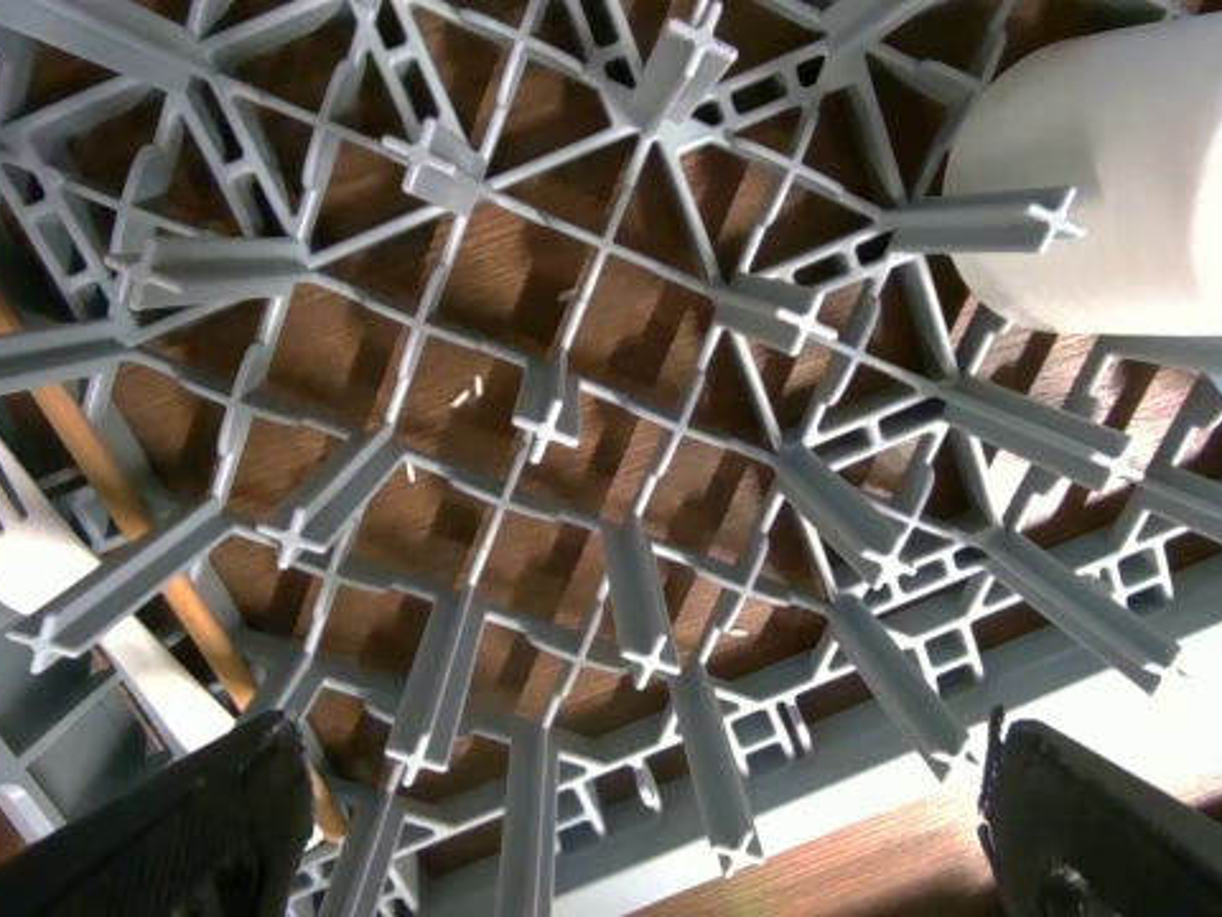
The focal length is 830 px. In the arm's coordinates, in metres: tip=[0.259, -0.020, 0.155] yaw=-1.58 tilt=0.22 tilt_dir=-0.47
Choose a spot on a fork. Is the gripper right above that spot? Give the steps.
Fork: pixel (6, 520)
Spot straight below the gripper: (599, 450)
Error right in the image ≈ -0.143 m
Error up in the image ≈ -0.005 m
Image right, in the arm's axes = (cos(yaw), sin(yaw)) = (cos(-1.58), sin(-1.58)) = (-0.009, -1.000)
Image up, in the arm's axes = (-sin(yaw), cos(yaw)) = (1.000, -0.009)
Move = error right · image right + error up · image up = -0.143 · (-0.009, -1.000) + (-0.005) · (1.000, -0.009) = (-0.004, 0.143) m
Goal = tip + move = (0.259, -0.020) + (-0.004, 0.143) = (0.255, 0.123) m
Length of the move = √((-0.004)² + 0.143²) = 0.143 m
Lined up (within 0.02 m)? 0.143 ≥ 0.02, so no
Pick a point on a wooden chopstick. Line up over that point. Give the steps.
Wooden chopstick: pixel (72, 419)
Spot straight below the gripper: (599, 450)
Error right in the image ≈ -0.138 m
Error up in the image ≈ 0.015 m
Image right, in the arm's axes = (cos(yaw), sin(yaw)) = (cos(-1.58), sin(-1.58)) = (-0.009, -1.000)
Image up, in the arm's axes = (-sin(yaw), cos(yaw)) = (1.000, -0.009)
Move = error right · image right + error up · image up = -0.138 · (-0.009, -1.000) + 0.015 · (1.000, -0.009) = (0.016, 0.138) m
Goal = tip + move = (0.259, -0.020) + (0.016, 0.138) = (0.275, 0.118) m
Length of the move = √(0.016² + 0.138²) = 0.139 m
Lined up before moving (within 0.02 m)? 0.139 ≥ 0.02, so no
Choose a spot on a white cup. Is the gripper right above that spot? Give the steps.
White cup: pixel (1190, 166)
Spot straight below the gripper: (599, 450)
Error right in the image ≈ 0.100 m
Error up in the image ≈ 0.073 m
Image right, in the arm's axes = (cos(yaw), sin(yaw)) = (cos(-1.58), sin(-1.58)) = (-0.009, -1.000)
Image up, in the arm's axes = (-sin(yaw), cos(yaw)) = (1.000, -0.009)
Move = error right · image right + error up · image up = 0.100 · (-0.009, -1.000) + 0.073 · (1.000, -0.009) = (0.072, -0.101) m
Goal = tip + move = (0.259, -0.020) + (0.072, -0.101) = (0.331, -0.121) m
Length of the move = √(0.072² + (-0.101)²) = 0.124 m
Lined up (within 0.02 m)? 0.124 ≥ 0.02, so no
